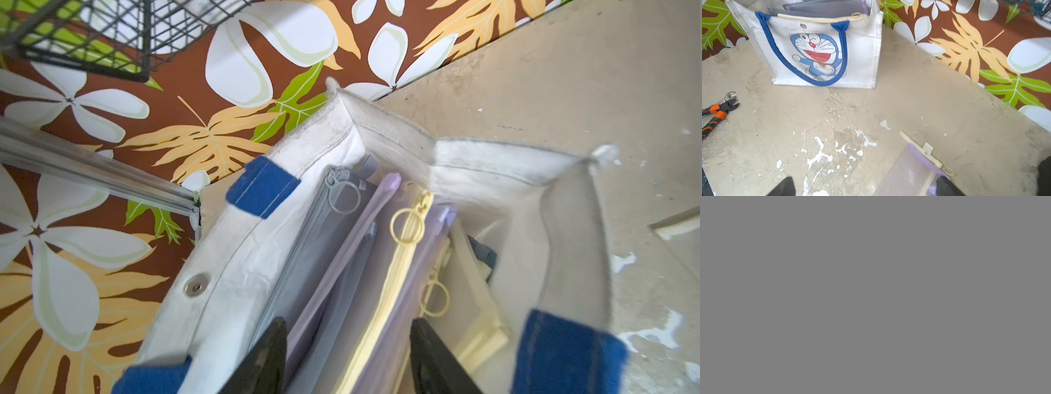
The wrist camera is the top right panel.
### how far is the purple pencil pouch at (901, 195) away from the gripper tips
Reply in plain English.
325 mm from the fingertips.

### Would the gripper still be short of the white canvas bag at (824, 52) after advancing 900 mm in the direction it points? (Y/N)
N

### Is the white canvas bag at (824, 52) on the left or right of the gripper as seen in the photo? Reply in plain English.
left

